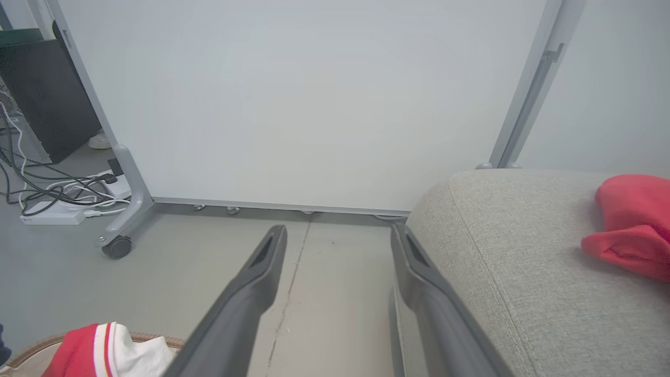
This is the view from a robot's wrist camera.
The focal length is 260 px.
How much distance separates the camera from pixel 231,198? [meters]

0.723

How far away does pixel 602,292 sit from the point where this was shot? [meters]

0.177

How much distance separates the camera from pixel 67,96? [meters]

1.133

